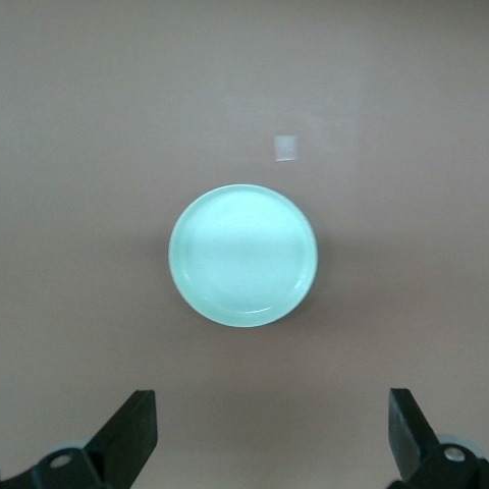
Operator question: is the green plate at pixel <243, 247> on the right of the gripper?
no
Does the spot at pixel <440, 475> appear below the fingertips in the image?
yes
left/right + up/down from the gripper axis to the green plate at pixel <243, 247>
6.0 cm to the left; 3.4 cm up
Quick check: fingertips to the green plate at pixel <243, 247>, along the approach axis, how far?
35.1 cm
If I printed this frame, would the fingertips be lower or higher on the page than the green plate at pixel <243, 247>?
lower
